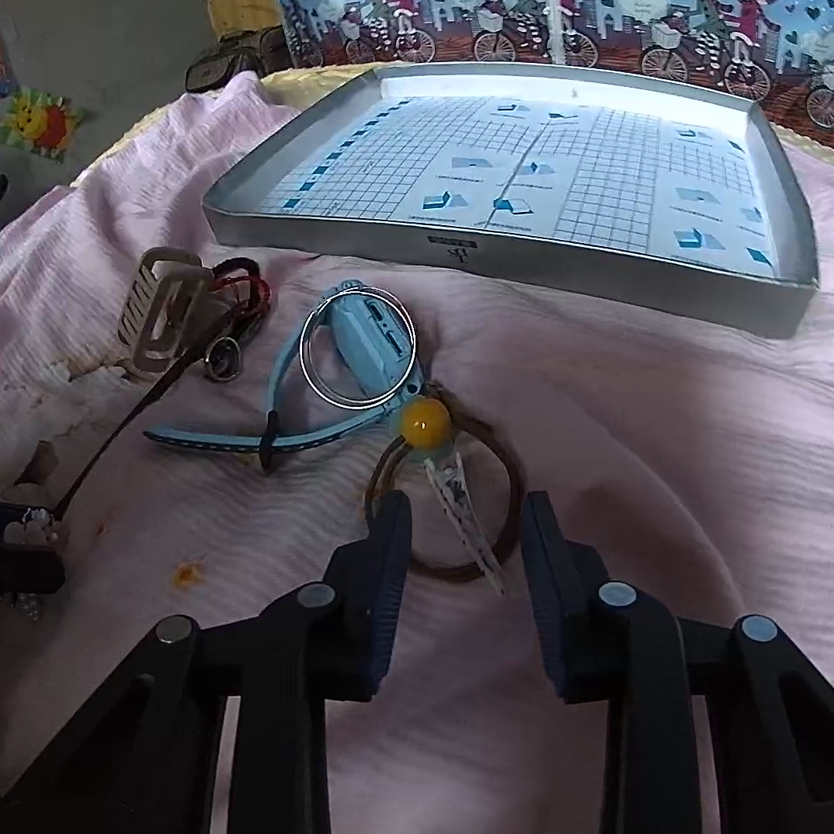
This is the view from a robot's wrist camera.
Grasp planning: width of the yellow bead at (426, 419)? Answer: About 2 centimetres
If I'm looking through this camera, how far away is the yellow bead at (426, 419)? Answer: About 16 centimetres
